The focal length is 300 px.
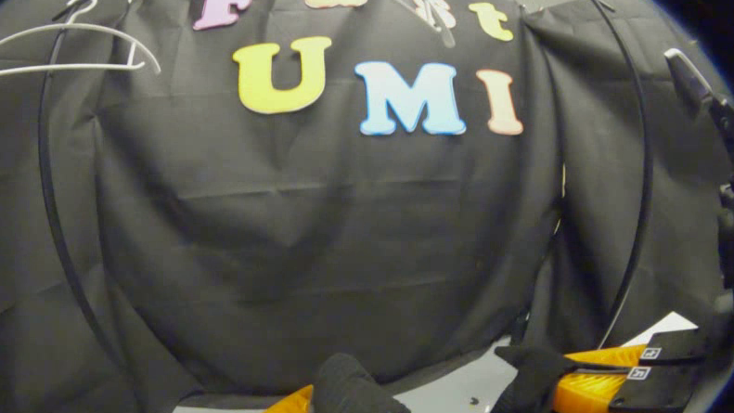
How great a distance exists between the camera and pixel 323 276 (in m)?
0.817

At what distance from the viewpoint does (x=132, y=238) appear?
667mm

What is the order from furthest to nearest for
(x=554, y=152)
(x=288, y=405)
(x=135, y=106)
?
(x=554, y=152) → (x=135, y=106) → (x=288, y=405)

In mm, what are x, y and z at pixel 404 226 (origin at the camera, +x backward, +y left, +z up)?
(-844, -107, -64)

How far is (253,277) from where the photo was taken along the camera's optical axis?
77.4 cm

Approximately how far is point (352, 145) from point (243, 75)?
380mm

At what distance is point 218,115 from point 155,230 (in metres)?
0.413

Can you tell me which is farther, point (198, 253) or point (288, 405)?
point (198, 253)

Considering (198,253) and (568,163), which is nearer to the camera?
(198,253)

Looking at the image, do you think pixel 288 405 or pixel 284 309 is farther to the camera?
pixel 284 309

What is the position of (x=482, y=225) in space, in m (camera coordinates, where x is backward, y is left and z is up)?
(-0.898, -0.369, -0.061)

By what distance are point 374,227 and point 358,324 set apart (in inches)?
14.14

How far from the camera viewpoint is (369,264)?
0.839 metres

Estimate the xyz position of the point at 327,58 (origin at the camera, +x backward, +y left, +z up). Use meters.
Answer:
(-0.751, 0.096, 0.484)

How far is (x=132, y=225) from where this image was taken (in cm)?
66.3

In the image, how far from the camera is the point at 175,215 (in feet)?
2.296

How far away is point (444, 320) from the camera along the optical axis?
950mm

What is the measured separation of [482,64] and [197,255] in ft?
3.640

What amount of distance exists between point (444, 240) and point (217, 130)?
0.749m

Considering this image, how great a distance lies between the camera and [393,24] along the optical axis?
0.768 meters

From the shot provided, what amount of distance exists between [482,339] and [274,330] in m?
0.809

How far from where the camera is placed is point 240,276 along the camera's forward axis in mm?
764

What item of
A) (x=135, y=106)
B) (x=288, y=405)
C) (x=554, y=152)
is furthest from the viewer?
(x=554, y=152)
